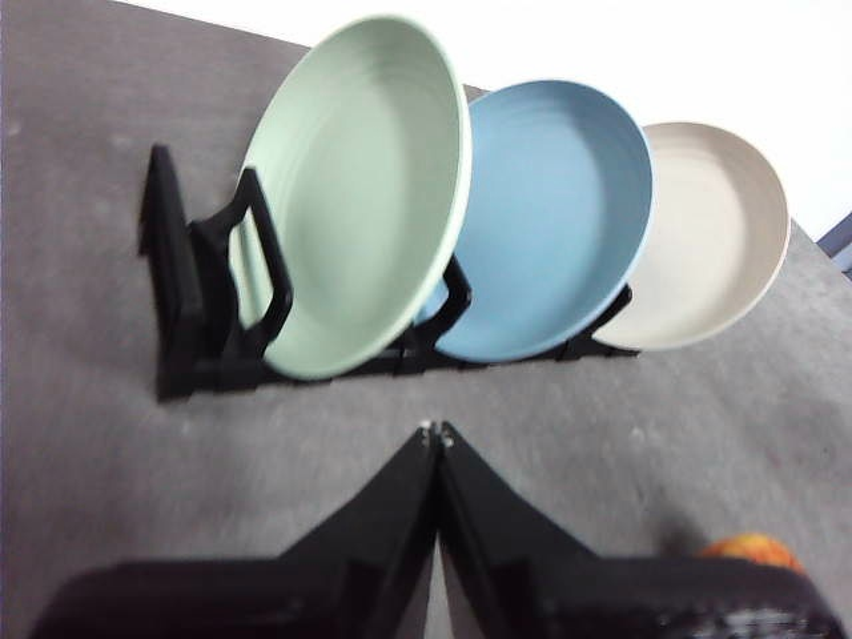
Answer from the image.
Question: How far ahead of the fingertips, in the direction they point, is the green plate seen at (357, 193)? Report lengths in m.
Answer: 0.263 m

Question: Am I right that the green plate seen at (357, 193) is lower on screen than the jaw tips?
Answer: no

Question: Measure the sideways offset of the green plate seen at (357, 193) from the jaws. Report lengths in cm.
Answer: left 4.9 cm

